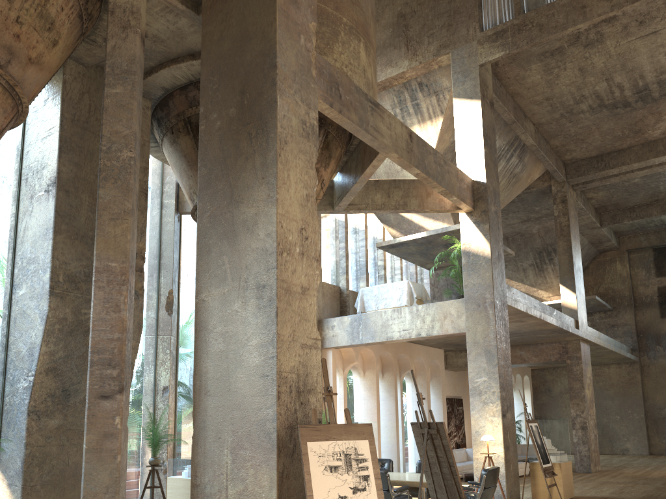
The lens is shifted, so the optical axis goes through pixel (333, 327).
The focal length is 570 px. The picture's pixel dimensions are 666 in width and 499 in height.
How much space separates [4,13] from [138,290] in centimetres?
363

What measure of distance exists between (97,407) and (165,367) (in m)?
5.49

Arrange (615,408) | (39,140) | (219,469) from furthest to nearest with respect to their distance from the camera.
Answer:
(615,408), (39,140), (219,469)

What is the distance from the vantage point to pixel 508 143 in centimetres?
1564

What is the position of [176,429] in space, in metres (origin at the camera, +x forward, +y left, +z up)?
(41.76, 11.43, -7.49)

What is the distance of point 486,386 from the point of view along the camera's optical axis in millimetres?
10856

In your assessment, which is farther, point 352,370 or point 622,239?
point 352,370

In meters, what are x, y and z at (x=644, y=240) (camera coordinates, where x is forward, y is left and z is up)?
(24.50, -13.37, 3.72)

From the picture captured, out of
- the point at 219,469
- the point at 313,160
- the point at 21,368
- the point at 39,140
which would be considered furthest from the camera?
the point at 39,140

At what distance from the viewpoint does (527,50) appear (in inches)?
483

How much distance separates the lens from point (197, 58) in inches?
299

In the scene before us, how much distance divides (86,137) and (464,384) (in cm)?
1609

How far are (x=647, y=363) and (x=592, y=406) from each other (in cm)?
896

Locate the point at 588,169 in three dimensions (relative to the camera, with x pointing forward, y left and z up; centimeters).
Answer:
(1735, -775, 478)

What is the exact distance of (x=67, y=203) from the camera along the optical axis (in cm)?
729

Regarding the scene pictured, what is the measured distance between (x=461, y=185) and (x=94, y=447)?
27.6ft

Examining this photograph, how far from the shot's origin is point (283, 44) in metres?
5.47

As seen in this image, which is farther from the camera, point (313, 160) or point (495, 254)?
point (495, 254)

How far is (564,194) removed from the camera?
1767cm

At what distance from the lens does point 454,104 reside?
1202cm

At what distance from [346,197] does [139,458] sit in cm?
3532

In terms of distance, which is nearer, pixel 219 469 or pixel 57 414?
pixel 219 469

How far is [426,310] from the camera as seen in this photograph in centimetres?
1226
